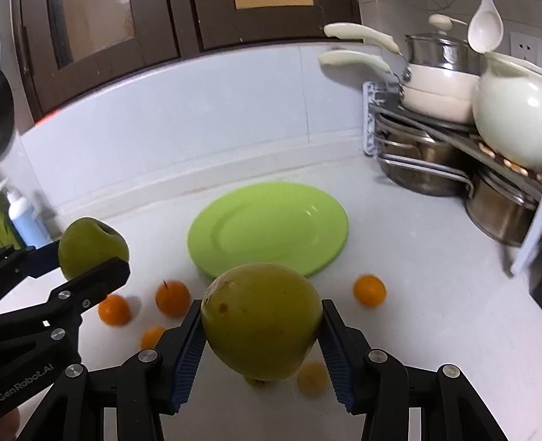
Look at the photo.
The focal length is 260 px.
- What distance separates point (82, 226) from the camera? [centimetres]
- 13.1 cm
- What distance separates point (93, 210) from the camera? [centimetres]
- 45.8 cm
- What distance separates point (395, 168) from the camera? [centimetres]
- 41.9 cm
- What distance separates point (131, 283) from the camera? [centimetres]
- 31.7 cm
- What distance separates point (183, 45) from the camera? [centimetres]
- 40.6 cm
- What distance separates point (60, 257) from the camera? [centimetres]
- 12.6 cm
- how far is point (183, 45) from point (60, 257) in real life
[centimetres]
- 46.0 cm
